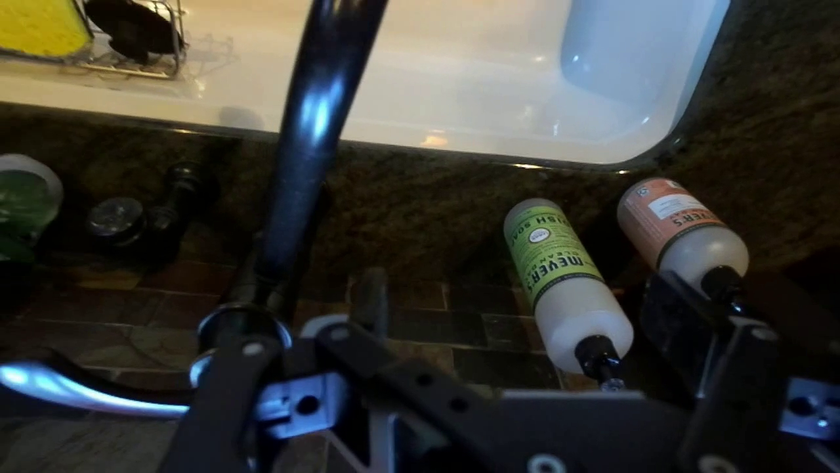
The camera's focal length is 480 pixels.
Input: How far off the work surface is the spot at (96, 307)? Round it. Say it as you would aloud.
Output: eight centimetres
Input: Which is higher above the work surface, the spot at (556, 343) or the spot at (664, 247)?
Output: the spot at (556, 343)
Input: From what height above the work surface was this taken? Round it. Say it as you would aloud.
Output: forty-three centimetres
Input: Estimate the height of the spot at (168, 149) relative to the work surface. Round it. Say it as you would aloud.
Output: zero centimetres
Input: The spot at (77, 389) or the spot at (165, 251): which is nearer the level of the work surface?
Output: the spot at (165, 251)
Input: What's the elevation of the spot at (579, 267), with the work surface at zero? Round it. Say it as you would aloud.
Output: twelve centimetres
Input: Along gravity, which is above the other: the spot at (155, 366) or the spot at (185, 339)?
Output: the spot at (155, 366)
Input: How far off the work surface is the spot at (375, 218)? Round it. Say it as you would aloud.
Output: zero centimetres
